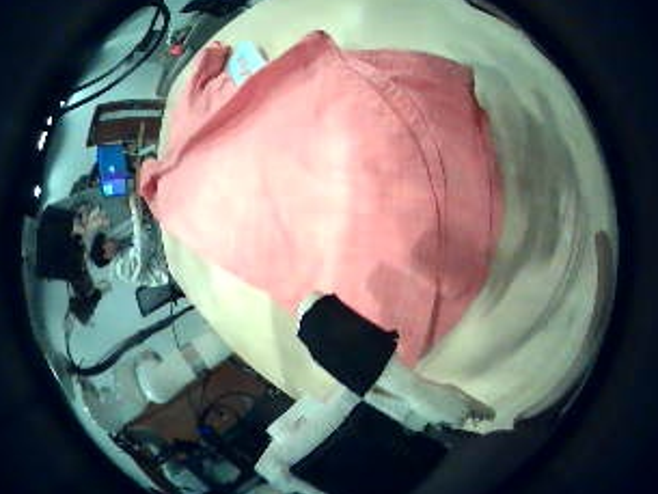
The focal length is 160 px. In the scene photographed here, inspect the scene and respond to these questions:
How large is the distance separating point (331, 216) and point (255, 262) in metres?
0.08

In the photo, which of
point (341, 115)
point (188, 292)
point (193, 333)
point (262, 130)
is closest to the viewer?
point (341, 115)

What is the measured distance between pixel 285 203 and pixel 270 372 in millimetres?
304

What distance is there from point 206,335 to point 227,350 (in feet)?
0.24

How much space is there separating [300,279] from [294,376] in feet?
0.62

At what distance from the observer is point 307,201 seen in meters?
0.12

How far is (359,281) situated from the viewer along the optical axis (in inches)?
4.37

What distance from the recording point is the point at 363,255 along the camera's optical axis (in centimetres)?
10.5

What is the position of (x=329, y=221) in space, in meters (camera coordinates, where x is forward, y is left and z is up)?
(0.112, 0.000, 0.018)

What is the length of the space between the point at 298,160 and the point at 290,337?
186mm

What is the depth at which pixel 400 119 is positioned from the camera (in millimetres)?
73

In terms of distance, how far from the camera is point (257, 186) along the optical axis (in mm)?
128

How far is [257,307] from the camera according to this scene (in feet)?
0.62

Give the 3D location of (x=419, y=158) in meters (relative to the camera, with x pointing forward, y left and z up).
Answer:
(0.075, -0.050, 0.048)

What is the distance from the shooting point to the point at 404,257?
0.308 ft

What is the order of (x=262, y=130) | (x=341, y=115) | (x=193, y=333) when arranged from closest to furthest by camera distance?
(x=341, y=115), (x=262, y=130), (x=193, y=333)

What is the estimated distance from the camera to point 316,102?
3.45 inches

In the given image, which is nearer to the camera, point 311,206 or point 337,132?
point 337,132

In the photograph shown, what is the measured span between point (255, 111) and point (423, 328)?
0.22 m

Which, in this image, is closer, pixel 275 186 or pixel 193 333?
pixel 275 186

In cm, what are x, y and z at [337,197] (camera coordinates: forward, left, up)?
(10.4, -0.6, 3.2)

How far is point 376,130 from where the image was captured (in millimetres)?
80

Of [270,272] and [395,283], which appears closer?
[395,283]
